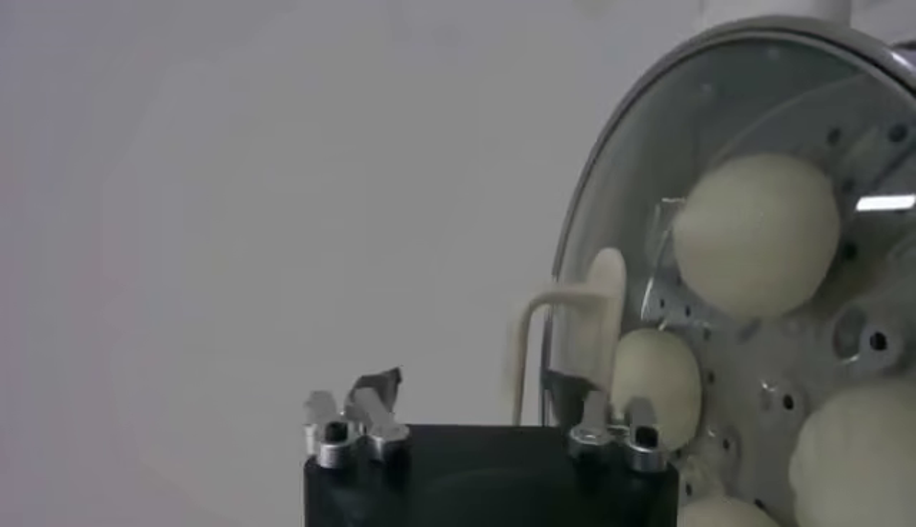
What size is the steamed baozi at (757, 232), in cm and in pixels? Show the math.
True size ~ 9.3 cm
Opposite edges: (716, 306), (799, 160)
Apparent size = sqrt((799 - 716)**2 + (306 - 160)**2) = 168 px
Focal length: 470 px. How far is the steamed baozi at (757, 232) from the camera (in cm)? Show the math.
Depth = focal length * true size / apparent size = 470 * 9.3 / 168 = 26.0 cm
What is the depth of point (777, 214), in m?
0.244
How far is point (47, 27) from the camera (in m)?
0.465
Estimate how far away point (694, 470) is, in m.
0.290
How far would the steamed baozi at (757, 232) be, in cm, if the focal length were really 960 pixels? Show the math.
Depth = focal length * true size / apparent size = 960 * 9.3 / 168 = 53.1 cm
